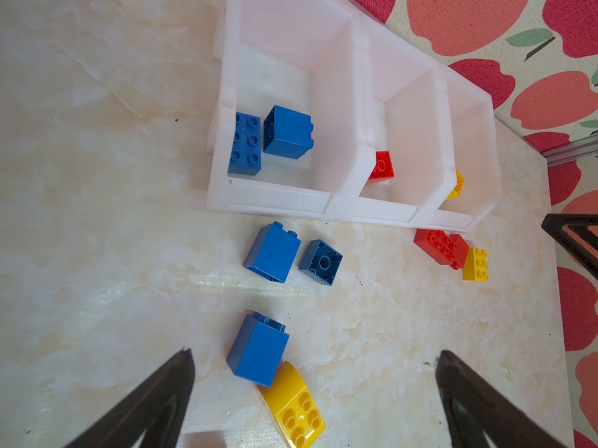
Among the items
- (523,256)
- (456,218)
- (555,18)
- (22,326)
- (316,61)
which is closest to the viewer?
(22,326)

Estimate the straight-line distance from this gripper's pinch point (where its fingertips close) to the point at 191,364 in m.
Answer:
0.047

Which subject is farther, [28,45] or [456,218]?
[456,218]

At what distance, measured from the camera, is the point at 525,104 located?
50.0 cm

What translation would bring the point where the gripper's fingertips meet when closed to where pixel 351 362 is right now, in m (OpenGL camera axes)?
(0.051, -0.090, -0.173)

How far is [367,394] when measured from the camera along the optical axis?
0.894 ft

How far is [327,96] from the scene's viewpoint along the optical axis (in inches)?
9.98

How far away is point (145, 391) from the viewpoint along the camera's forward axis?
0.250ft

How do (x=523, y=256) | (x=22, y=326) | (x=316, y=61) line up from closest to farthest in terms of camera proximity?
(x=22, y=326) < (x=316, y=61) < (x=523, y=256)

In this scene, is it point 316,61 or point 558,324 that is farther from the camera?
point 558,324

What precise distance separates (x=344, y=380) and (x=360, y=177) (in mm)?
197

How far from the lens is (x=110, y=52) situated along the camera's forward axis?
20.7cm

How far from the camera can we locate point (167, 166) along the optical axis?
21.4cm

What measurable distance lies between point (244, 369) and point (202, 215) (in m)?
0.120

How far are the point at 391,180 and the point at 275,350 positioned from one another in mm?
236

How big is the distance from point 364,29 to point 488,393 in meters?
0.270

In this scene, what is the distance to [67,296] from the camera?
17.8 centimetres

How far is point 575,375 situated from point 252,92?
2.769 ft

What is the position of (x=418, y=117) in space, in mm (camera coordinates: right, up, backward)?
(144, 120, -289)

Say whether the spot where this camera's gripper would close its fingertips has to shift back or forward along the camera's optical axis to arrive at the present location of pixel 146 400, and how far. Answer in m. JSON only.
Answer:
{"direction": "back", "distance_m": 0.022}

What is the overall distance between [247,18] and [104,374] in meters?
0.289

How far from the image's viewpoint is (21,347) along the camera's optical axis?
166 mm

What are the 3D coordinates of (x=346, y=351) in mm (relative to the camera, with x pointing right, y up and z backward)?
(52, -127, -267)

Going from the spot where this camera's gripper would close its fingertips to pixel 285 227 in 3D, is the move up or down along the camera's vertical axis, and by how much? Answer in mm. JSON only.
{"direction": "up", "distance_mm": 46}

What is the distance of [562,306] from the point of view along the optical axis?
0.562 m

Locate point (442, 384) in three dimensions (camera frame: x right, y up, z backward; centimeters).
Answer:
(5.2, -5.4, -8.8)

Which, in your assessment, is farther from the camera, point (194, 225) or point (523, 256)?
point (523, 256)
